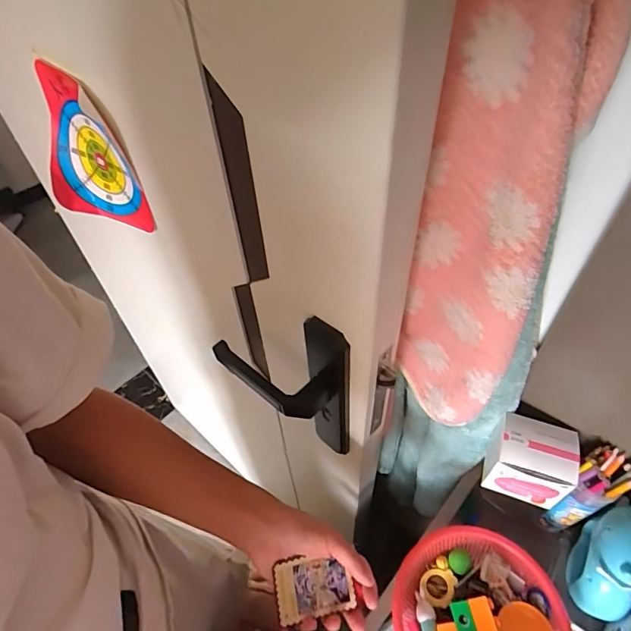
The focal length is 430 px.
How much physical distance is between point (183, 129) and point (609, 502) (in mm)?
564

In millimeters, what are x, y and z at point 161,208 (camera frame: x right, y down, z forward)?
(-175, -121, 492)

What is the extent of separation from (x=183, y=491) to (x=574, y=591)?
0.45 meters

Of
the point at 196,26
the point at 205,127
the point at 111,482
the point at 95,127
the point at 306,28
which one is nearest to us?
the point at 306,28

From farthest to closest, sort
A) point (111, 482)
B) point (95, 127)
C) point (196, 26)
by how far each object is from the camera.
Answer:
point (95, 127) > point (111, 482) > point (196, 26)

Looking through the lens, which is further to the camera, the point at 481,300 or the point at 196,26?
the point at 481,300

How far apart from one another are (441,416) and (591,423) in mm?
159

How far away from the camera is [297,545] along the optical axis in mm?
408

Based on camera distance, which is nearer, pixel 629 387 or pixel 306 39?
pixel 306 39

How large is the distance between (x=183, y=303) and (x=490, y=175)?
0.48 meters

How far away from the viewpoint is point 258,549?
1.334 feet

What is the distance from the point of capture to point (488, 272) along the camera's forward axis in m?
0.34

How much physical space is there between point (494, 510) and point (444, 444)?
0.12m

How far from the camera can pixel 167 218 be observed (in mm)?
497

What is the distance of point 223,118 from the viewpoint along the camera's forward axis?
0.31 m

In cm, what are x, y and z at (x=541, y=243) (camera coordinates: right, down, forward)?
(16.0, -5.1, 30.8)

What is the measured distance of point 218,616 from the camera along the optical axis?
1.843 ft

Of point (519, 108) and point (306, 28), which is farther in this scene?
point (519, 108)

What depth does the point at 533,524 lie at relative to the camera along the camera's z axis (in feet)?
1.85

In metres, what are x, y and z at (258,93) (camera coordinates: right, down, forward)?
(-0.034, -0.134, 0.262)

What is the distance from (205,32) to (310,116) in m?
0.09

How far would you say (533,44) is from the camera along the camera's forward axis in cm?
24.1

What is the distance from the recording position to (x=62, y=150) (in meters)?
0.52
